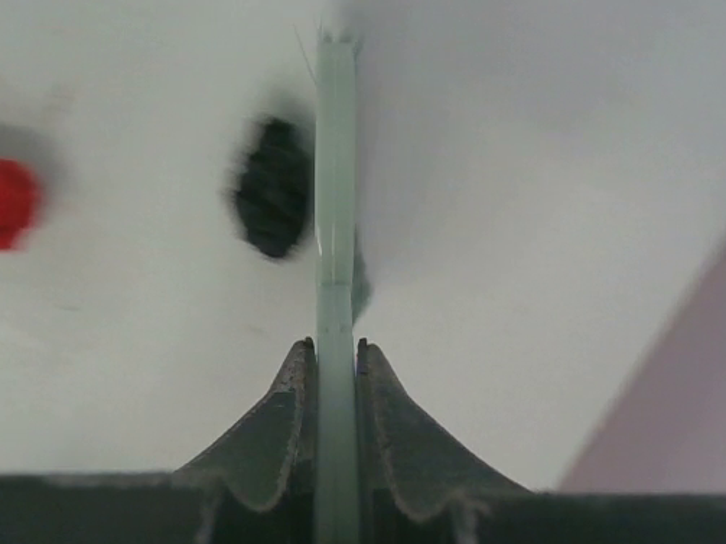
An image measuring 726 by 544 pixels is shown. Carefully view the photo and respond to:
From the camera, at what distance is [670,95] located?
0.295 meters

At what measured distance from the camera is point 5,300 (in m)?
0.249

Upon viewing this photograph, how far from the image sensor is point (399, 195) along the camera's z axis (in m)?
0.277

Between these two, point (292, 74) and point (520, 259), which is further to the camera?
point (520, 259)

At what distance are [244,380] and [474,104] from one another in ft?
0.531

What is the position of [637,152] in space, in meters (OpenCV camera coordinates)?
(0.130, -0.057, 0.300)

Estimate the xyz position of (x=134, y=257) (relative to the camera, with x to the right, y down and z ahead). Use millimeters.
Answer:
(-95, -6, 257)

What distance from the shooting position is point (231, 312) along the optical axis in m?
0.276

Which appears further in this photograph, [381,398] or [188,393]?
[188,393]

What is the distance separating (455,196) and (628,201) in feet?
0.301

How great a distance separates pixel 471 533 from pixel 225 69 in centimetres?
23.5

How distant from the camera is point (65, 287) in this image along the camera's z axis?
254 mm

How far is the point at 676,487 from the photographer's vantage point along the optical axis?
0.354m

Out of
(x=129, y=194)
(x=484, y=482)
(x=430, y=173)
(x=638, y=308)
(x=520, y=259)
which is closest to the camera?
(x=484, y=482)

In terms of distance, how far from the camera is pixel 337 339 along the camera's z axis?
128mm

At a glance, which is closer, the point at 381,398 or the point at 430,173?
the point at 381,398

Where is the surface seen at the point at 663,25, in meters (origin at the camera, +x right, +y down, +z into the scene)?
(0.133, -0.110, 0.281)

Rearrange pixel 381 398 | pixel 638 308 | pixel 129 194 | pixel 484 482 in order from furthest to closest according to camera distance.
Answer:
pixel 638 308, pixel 129 194, pixel 381 398, pixel 484 482

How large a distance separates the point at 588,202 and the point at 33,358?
26.3 cm

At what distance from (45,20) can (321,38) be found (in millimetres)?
100

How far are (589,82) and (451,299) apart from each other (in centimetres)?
11.6

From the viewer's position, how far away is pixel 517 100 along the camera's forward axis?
276 millimetres

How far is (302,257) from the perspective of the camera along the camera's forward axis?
276 millimetres
